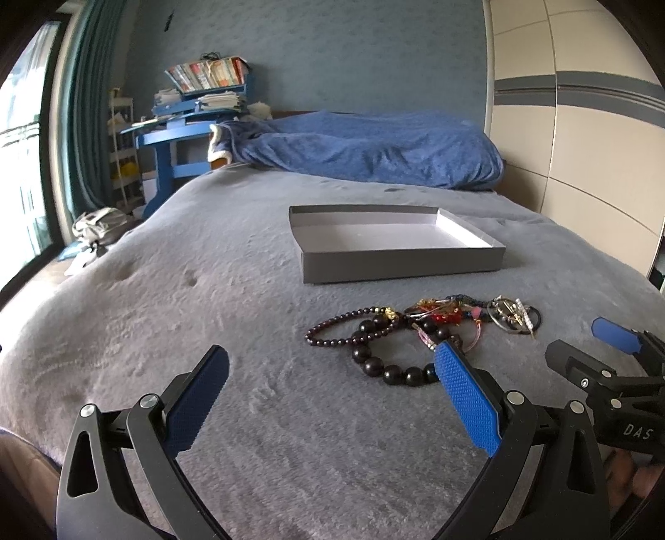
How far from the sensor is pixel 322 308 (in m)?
0.238

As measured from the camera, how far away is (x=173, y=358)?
163mm

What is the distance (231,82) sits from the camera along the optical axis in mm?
1284

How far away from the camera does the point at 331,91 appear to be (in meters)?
1.516

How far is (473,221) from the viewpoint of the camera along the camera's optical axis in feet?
1.821

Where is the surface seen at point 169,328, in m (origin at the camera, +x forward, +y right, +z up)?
(0.191, -0.145, -0.048)

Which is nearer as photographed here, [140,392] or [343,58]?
[140,392]

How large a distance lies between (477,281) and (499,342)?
0.390 ft

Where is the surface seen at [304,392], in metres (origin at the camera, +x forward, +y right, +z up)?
(0.153, -0.018, -0.076)

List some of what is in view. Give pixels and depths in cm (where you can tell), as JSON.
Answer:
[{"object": "empty grey shallow box", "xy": [395, 249]}, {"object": "pearl bar", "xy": [524, 313], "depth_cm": 22.0}, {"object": "black bead bracelet", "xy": [391, 372]}, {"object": "thin dark purple bead bracelet", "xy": [333, 328]}]

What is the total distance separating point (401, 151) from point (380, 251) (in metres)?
1.021

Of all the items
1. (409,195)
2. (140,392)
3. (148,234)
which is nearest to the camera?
(140,392)

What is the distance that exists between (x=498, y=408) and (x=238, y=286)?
0.833 ft

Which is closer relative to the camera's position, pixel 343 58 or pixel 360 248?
pixel 360 248

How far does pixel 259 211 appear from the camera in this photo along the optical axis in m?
0.499

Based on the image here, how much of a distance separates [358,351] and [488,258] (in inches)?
9.66

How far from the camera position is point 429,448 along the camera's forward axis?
0.112 m

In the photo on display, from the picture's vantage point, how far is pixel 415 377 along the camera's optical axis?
0.159 m
